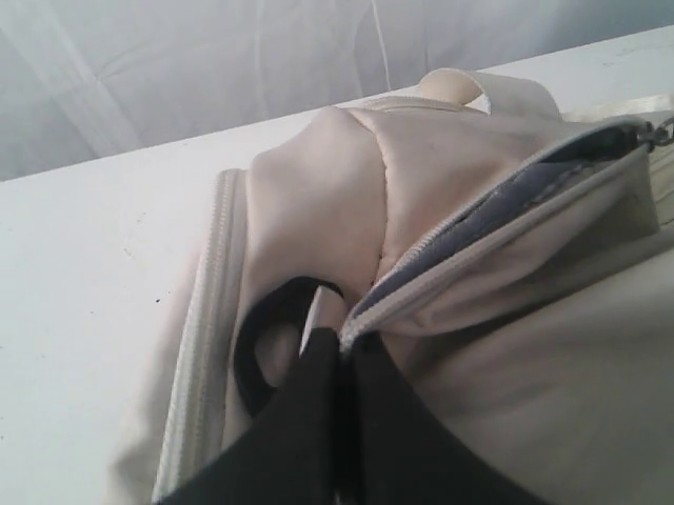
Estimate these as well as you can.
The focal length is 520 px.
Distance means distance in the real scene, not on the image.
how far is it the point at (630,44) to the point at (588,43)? 1.9 inches
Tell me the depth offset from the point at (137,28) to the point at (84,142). 3.7 inches
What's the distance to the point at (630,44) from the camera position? 22.0 inches
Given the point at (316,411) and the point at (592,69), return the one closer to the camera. the point at (316,411)
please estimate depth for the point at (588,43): 23.5 inches
